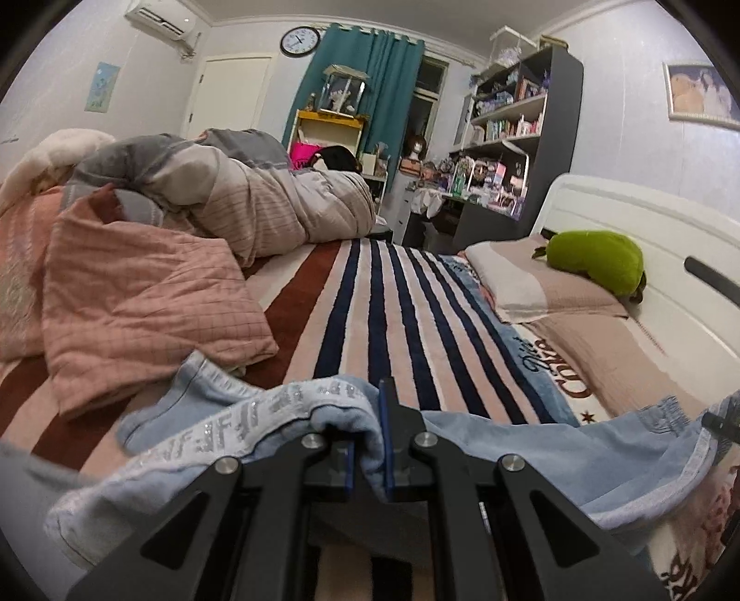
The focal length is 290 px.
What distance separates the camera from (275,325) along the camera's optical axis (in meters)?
0.426

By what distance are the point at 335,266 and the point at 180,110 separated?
10.108ft

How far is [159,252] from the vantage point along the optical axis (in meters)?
0.292

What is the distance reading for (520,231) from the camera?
1.299 metres

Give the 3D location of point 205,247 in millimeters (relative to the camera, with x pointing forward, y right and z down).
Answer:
(352, -234, -93)

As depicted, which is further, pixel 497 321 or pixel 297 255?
pixel 297 255

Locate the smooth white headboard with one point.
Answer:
[671,241]

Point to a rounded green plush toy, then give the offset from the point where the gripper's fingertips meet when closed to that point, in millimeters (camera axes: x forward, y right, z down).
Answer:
(597, 261), offset (505, 690, -184)

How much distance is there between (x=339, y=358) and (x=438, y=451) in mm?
327

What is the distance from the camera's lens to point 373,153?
93.77 inches

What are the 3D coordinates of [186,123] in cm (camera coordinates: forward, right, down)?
(213.7, -200.8, -208.3)

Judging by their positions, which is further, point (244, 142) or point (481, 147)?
point (481, 147)

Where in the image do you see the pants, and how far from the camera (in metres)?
[532, 444], 0.289 metres

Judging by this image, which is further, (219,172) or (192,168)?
(219,172)

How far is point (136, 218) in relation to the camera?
314 millimetres

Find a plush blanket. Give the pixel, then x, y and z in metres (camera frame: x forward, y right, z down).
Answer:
(393, 315), at (0.572, 0.053, 0.007)

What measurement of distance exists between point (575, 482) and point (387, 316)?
1.438 ft

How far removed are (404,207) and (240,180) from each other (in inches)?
94.84

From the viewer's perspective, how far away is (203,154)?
16.20 inches

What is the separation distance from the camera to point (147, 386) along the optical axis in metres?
0.223

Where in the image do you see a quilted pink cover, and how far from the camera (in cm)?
(139, 296), 25.1 cm

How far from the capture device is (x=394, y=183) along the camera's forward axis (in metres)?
2.642
